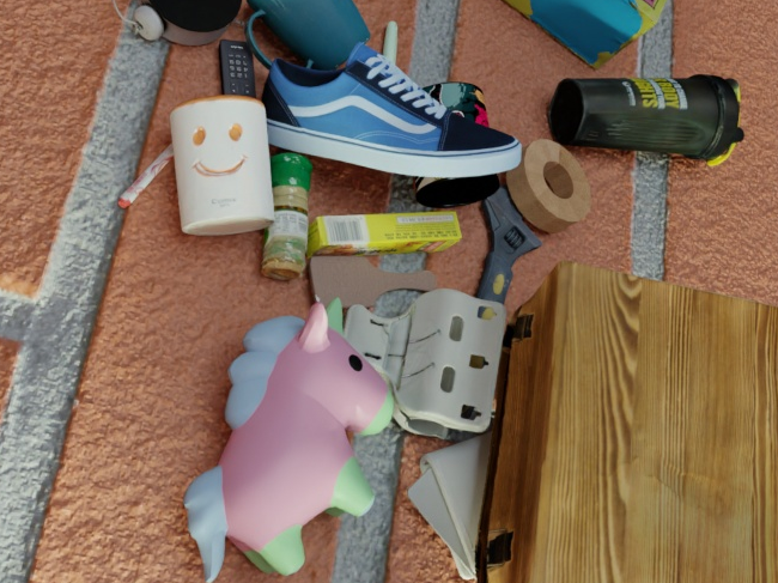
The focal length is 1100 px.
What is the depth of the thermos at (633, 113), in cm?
119.9
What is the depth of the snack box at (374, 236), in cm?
102.4
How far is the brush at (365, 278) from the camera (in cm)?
101.9
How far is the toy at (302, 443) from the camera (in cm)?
88.0
